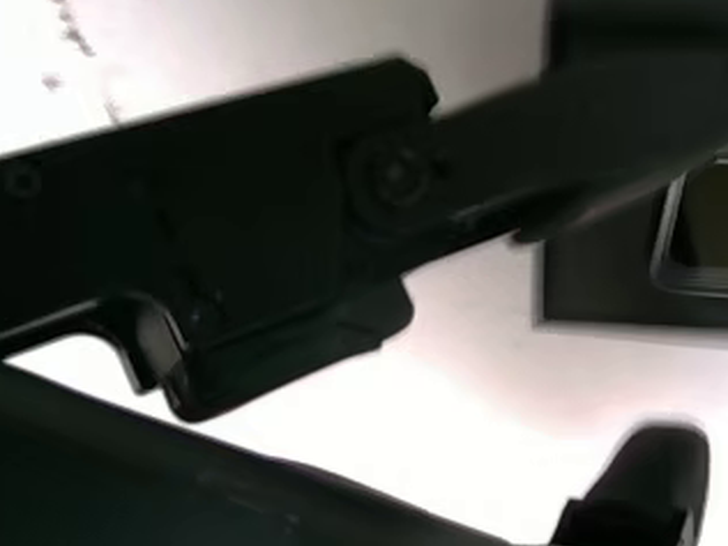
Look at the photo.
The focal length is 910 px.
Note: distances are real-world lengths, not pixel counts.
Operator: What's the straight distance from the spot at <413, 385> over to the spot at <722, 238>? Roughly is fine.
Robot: 16cm
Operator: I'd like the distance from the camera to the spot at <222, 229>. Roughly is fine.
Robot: 8cm
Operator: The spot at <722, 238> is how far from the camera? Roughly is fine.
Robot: 15cm
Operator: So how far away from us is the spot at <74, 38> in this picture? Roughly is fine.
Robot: 21cm
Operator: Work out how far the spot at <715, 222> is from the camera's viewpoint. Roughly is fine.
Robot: 15cm
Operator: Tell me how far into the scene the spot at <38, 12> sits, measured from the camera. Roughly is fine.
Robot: 21cm
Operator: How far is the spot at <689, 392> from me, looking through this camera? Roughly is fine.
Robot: 27cm
